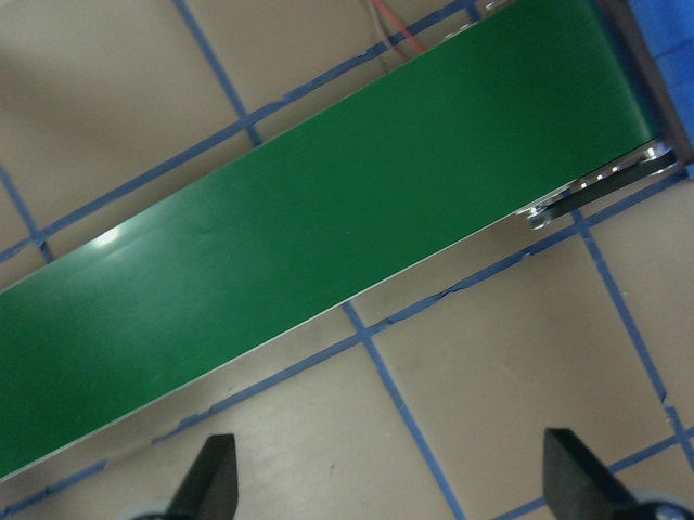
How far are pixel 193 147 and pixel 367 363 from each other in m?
0.271

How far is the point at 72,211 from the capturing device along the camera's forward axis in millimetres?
496

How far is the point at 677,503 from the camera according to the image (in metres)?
0.509

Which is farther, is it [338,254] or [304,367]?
[304,367]

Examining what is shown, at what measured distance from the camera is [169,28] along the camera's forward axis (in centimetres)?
47.5

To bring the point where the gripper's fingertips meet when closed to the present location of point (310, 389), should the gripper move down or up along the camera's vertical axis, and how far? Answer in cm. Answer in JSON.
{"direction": "down", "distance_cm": 7.3}

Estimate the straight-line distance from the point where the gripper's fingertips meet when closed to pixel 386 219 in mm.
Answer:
273

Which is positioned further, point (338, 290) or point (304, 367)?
point (304, 367)

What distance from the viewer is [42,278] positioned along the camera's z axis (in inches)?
17.01

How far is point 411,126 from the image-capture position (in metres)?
0.410

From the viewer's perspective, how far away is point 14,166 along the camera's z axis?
1.618ft

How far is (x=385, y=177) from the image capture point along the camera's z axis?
0.414 metres

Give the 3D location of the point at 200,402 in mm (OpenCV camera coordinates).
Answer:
(-152, 145, 513)

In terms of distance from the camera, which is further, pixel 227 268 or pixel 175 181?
pixel 175 181

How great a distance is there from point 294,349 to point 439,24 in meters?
0.340

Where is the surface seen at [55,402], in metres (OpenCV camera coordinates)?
(-0.258, 0.126, 0.443)

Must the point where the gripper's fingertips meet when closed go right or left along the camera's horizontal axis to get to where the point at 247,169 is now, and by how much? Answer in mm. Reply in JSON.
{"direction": "left", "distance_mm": 96}

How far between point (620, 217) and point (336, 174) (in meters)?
0.280

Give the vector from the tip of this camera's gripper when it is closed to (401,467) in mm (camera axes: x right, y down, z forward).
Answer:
(42, 154, 354)

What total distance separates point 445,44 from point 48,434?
0.477 metres

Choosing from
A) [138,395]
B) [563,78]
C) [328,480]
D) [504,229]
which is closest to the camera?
[563,78]

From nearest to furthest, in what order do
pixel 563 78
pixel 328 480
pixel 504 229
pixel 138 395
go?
1. pixel 563 78
2. pixel 138 395
3. pixel 504 229
4. pixel 328 480

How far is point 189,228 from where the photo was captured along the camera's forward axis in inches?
16.68

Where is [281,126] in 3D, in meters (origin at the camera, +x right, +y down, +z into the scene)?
(-0.065, -0.128, 0.482)

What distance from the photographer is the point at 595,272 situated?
0.488 metres

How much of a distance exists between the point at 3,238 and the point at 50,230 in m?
0.050
